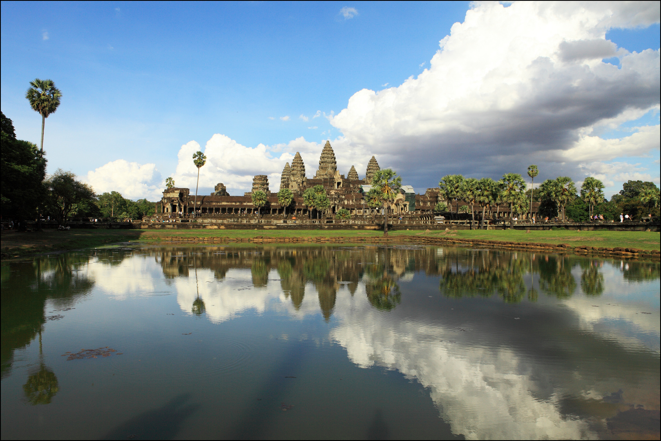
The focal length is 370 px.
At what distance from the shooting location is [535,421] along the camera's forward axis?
6.01m

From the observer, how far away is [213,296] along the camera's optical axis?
1498 cm

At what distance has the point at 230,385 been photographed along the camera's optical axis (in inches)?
277

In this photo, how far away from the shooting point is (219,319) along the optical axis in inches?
458

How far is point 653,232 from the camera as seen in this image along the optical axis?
36094mm

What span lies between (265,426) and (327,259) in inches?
886

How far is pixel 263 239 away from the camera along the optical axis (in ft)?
159

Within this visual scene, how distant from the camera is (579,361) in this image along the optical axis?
26.3 ft

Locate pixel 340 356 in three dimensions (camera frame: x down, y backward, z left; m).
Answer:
(3.13, -8.62, -0.23)

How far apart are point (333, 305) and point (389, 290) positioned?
3848 mm

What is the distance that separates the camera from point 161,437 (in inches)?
215

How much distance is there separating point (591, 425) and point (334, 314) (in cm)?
762

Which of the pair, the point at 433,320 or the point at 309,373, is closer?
the point at 309,373

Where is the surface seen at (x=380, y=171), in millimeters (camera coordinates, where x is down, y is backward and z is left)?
(-7636, -58469, -7763)

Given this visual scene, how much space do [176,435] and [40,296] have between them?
488 inches

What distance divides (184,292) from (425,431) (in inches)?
492

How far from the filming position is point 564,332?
10094 millimetres

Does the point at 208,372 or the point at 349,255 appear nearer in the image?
the point at 208,372

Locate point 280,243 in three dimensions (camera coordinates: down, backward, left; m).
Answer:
(2.83, -46.69, 6.20)

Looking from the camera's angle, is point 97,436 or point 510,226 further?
point 510,226

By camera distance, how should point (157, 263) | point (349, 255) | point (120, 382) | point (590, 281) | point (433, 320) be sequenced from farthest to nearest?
point (349, 255)
point (157, 263)
point (590, 281)
point (433, 320)
point (120, 382)

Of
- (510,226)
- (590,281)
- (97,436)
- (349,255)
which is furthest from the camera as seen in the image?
(510,226)

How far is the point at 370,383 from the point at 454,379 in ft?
5.60
